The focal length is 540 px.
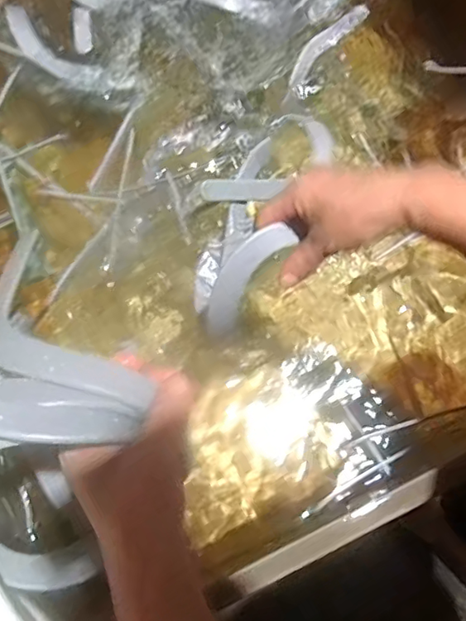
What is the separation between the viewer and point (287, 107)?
0.677 m

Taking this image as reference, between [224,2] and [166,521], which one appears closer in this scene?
[166,521]

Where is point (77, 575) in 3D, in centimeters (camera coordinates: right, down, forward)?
(-10.5, 18.0, 35.7)

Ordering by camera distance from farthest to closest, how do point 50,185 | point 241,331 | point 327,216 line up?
point 241,331 → point 50,185 → point 327,216

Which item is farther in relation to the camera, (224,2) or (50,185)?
(224,2)

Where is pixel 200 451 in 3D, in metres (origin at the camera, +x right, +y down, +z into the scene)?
(-0.040, 0.176, 0.669)

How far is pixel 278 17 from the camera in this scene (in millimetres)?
705

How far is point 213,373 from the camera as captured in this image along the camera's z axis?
68.2 cm

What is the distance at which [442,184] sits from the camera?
364 millimetres

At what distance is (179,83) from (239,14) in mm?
124

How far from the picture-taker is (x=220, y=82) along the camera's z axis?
2.190 feet

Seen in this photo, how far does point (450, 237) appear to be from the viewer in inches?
14.52

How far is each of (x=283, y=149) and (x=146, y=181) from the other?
0.538ft

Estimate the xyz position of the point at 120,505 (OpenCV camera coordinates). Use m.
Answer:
(-0.057, 0.100, 0.271)

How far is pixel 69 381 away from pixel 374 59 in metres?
0.583

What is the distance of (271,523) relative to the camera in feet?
2.157

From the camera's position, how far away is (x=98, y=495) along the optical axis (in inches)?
10.77

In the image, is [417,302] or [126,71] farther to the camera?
[417,302]

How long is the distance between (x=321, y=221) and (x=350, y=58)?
37.5cm

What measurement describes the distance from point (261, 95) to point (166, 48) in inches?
5.16

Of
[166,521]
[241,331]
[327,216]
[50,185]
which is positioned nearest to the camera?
[166,521]

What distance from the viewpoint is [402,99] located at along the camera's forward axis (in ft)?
2.296

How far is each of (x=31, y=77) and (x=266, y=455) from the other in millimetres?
574
